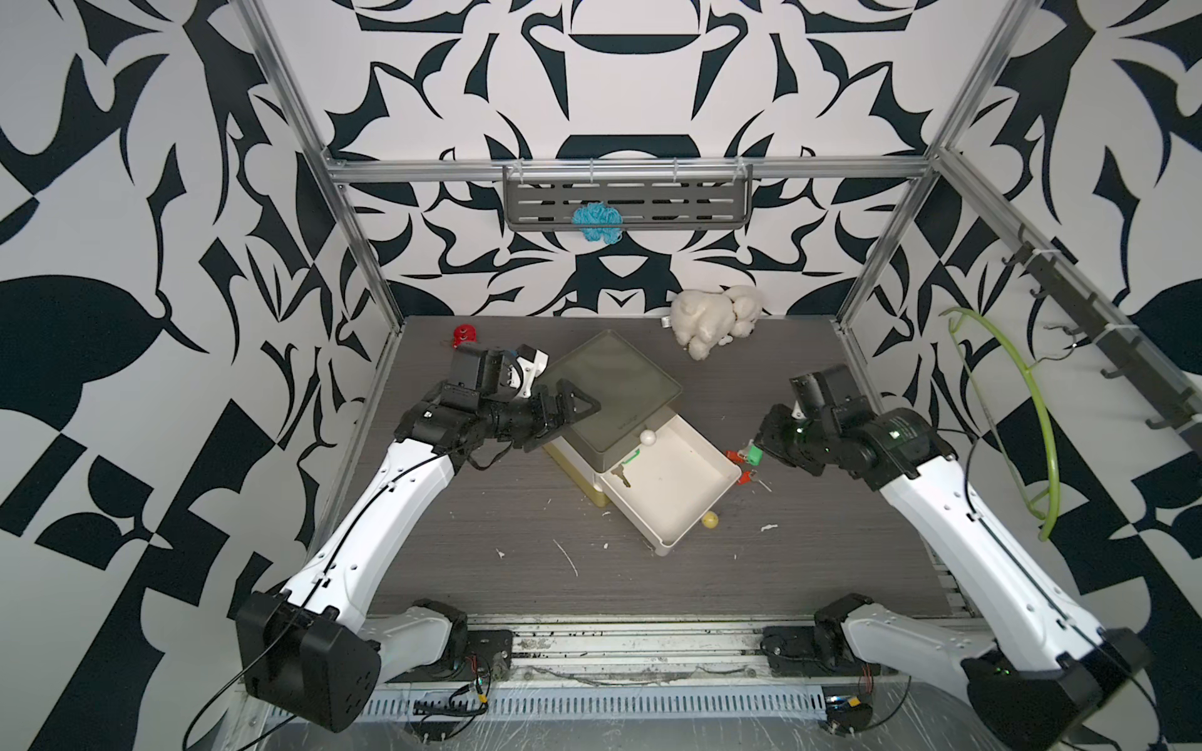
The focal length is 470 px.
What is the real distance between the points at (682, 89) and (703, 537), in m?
0.814
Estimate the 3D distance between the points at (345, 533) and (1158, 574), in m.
0.928
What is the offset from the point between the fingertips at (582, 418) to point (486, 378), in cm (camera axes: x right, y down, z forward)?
-11.5, -6.6, -14.1
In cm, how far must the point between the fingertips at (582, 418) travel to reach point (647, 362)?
19.7
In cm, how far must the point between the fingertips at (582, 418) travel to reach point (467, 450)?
22.4
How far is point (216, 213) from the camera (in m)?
0.692
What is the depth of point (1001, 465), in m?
0.741
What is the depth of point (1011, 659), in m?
0.415
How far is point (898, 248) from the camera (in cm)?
107.1
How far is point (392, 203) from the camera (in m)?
1.024
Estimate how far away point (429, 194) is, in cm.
100.0
